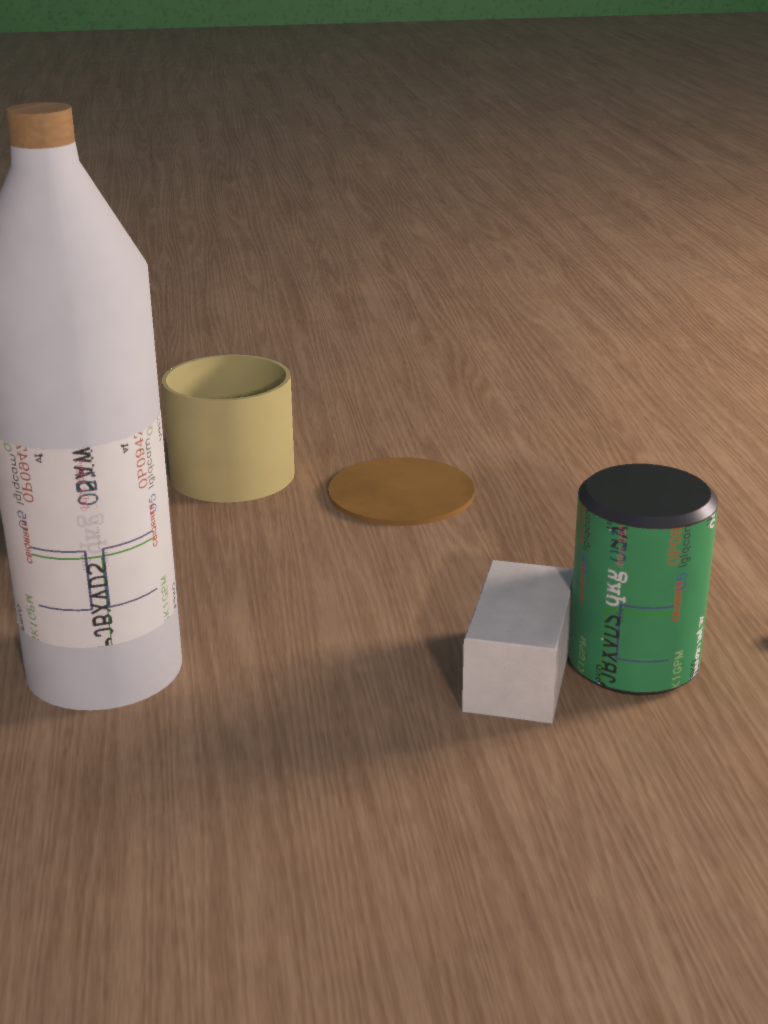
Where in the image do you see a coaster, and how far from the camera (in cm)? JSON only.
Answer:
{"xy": [401, 491], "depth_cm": 97.3}

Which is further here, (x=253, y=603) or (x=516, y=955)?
(x=253, y=603)

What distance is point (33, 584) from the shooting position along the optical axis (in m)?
0.713

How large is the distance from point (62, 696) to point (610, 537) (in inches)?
12.07

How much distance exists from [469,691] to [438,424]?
15.72 inches

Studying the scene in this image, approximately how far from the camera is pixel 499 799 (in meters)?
0.671

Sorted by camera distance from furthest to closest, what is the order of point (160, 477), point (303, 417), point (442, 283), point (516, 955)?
point (442, 283) → point (303, 417) → point (160, 477) → point (516, 955)

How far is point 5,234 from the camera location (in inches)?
25.28

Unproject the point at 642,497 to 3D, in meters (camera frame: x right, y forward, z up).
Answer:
(0.137, 0.721, 0.008)

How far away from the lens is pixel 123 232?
2.194 ft

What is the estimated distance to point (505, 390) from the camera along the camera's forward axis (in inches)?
45.56

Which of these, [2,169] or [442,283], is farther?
[2,169]

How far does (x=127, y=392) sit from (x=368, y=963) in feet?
0.968

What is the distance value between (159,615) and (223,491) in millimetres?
236

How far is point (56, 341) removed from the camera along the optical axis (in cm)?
64.7

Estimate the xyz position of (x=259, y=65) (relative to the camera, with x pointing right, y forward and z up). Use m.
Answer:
(-0.252, 2.758, 0.903)

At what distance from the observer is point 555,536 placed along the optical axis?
3.014 ft

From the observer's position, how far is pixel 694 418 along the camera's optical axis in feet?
3.607

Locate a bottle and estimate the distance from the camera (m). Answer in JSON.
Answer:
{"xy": [80, 433], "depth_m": 0.670}
